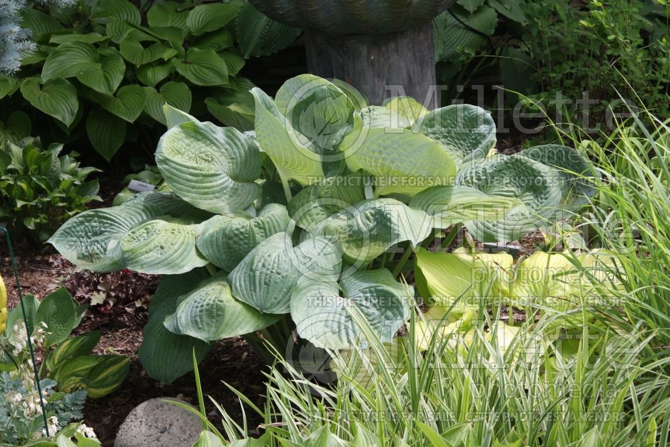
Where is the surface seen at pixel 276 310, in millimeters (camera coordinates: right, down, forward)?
(-162, 241, 2070)

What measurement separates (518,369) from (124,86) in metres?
2.69

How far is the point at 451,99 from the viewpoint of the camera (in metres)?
4.36

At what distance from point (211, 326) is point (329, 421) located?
1.65 feet

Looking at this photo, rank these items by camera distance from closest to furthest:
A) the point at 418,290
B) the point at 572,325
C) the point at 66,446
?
the point at 66,446
the point at 572,325
the point at 418,290

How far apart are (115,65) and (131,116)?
281mm

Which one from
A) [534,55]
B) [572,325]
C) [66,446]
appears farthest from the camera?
[534,55]

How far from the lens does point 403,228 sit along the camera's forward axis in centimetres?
206

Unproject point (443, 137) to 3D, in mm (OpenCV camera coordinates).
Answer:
(369, -291, 2533)

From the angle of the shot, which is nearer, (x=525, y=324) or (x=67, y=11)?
(x=525, y=324)

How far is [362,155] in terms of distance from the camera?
87.4 inches

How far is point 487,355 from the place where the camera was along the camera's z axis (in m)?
1.83

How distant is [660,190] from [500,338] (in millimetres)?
596

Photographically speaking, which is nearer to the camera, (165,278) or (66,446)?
(66,446)

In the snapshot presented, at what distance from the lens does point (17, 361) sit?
208cm

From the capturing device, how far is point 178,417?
6.87 feet

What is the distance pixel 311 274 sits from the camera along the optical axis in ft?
6.93

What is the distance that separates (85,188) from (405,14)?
164 centimetres

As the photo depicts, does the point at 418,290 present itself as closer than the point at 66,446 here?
No

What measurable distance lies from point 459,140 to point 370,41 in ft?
3.06

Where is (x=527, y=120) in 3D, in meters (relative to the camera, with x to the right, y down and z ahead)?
(1.07, -0.58, 4.16)

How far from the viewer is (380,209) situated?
212cm

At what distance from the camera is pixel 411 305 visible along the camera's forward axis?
1907 millimetres
